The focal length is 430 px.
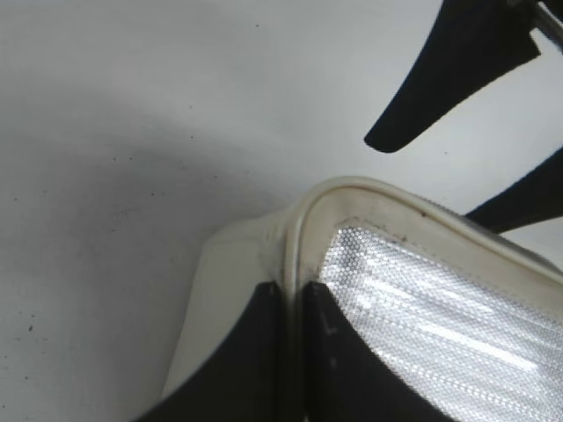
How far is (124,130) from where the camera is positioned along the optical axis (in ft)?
0.85

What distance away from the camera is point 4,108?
0.804 feet

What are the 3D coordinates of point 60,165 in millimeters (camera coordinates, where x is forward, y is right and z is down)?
(248, -125, -18)

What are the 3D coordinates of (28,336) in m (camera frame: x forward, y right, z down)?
(0.228, -0.132, 0.073)

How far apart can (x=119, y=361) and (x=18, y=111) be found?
0.496 feet

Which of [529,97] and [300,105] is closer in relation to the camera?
[300,105]

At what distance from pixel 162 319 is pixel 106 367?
37 millimetres

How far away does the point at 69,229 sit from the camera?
0.24 meters

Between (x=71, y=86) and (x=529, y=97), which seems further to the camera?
(x=529, y=97)

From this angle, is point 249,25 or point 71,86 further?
point 249,25

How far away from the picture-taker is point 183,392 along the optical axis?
7.0cm

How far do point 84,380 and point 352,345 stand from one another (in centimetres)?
20.0

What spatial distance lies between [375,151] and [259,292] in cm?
21.6

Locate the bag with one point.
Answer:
(414, 290)

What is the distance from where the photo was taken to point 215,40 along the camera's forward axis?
288 millimetres

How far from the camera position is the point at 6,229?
0.769ft

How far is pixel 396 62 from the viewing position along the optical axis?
0.32 meters

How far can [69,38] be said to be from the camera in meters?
0.26
